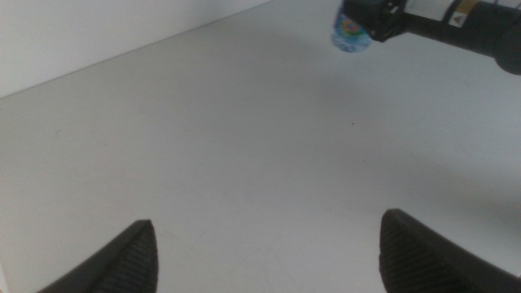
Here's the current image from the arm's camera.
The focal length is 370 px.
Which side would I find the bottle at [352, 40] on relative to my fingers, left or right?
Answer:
right
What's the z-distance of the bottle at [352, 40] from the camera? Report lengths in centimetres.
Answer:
50.5 centimetres
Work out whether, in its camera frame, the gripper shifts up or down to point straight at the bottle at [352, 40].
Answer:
up
